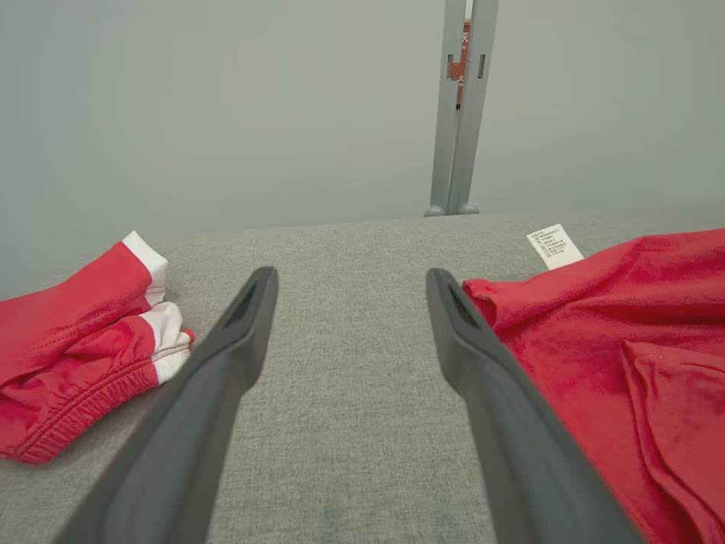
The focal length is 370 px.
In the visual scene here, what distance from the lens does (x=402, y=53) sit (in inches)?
22.40

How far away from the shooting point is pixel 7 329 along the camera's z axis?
0.215m

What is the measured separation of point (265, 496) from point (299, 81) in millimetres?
580

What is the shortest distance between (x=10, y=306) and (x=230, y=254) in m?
0.170

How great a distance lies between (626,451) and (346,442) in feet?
0.432

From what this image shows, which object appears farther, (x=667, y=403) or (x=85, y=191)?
(x=85, y=191)

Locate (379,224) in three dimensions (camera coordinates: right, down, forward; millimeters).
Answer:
(18, -52, 395)

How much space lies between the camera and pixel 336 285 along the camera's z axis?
295mm

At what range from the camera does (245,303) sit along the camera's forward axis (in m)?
0.091

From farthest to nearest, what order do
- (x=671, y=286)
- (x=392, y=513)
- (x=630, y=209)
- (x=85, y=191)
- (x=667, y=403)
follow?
(x=85, y=191), (x=630, y=209), (x=671, y=286), (x=667, y=403), (x=392, y=513)

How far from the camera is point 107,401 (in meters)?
0.186

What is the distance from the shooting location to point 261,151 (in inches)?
24.92

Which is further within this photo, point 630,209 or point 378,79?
point 378,79

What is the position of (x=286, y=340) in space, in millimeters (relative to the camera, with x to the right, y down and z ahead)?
(-51, 46, 247)

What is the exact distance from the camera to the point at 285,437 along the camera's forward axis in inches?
7.59

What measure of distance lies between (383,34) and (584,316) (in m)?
0.517

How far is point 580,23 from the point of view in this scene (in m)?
0.567

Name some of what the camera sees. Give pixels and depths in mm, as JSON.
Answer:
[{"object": "garment", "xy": [673, 355], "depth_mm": 199}]
